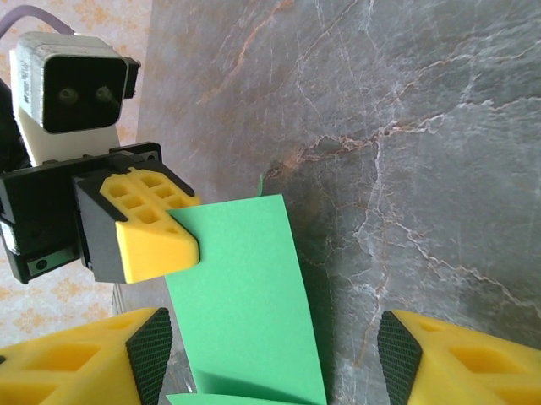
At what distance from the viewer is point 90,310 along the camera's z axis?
74.5 cm

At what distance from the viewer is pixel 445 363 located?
0.206 ft

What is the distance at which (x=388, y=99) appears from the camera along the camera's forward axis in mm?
126

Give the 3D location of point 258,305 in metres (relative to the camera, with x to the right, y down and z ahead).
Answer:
(-0.007, 0.048, 0.150)

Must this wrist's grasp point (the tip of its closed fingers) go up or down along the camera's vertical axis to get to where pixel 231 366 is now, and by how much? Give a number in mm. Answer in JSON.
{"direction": "down", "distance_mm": 49}

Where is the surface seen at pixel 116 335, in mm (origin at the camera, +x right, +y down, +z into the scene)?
(-35, 30, 73)

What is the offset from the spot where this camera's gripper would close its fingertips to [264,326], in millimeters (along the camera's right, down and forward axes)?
(-5, 22, 56)

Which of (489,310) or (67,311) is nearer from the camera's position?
(489,310)

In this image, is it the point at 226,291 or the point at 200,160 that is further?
the point at 200,160

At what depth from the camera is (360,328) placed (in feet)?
0.43

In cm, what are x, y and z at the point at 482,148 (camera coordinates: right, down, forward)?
(6.1, -1.5, 9.6)

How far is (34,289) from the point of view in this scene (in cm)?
68.1

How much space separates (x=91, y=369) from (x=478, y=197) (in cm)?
10.5

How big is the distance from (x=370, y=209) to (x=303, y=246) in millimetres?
47

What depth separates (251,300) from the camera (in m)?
0.15

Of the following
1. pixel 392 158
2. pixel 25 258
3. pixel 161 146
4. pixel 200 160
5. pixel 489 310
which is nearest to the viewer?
pixel 489 310

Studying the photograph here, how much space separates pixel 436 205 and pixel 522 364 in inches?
2.12

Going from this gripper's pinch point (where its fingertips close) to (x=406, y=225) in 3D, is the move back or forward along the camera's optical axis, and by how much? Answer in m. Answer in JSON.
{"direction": "forward", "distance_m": 0.023}

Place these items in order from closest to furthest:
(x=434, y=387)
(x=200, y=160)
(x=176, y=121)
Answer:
(x=434, y=387) < (x=200, y=160) < (x=176, y=121)

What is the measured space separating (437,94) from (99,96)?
15.9cm

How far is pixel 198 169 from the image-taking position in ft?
1.02

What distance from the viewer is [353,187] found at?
0.457 feet

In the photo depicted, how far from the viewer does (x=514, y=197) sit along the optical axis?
3.47 inches

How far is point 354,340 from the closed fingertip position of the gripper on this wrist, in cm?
5.5

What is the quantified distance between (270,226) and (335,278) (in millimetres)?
37

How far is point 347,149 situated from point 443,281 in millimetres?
66

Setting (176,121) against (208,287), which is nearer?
(208,287)
